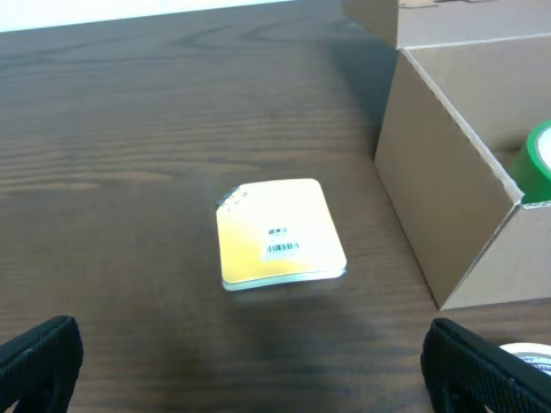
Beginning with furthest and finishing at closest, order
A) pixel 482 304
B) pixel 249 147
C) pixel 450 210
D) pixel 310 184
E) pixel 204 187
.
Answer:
pixel 249 147 > pixel 204 187 > pixel 310 184 > pixel 482 304 > pixel 450 210

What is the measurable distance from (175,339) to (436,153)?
18.6 centimetres

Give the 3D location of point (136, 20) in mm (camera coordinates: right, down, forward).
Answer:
(-201, -268, 520)

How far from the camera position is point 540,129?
25.4 centimetres

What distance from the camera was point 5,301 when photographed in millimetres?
233

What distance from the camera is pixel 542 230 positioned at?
0.18 meters

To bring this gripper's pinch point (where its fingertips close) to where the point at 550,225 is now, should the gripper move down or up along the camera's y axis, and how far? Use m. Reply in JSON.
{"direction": "up", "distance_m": 0.026}

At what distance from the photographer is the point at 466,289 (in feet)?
0.71

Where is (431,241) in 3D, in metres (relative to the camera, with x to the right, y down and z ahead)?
(0.094, 0.021, 0.235)

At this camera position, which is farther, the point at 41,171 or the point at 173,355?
the point at 41,171

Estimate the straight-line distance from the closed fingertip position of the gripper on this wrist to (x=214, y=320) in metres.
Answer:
0.14

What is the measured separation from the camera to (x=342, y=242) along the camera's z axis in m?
0.27

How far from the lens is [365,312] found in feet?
0.77

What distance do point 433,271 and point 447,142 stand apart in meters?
0.08

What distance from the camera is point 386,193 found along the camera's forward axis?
0.30 metres

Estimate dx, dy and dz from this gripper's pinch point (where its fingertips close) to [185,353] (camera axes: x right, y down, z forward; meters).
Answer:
(-0.045, 0.053, 0.119)

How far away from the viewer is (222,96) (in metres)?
0.39

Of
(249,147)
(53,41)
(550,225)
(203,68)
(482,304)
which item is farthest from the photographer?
(53,41)

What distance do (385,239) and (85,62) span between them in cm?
40.9

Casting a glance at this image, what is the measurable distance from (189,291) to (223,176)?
10.9 centimetres

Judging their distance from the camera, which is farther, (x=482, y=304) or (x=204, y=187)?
(x=204, y=187)

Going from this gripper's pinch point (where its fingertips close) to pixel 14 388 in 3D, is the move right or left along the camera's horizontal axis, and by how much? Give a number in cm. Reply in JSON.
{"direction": "left", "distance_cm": 4.2}

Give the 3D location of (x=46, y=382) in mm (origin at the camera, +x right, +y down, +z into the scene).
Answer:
(-51, 39, 78)

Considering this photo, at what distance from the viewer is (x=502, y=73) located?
27.5cm

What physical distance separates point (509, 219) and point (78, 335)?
17.0 cm

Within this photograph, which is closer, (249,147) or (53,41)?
(249,147)
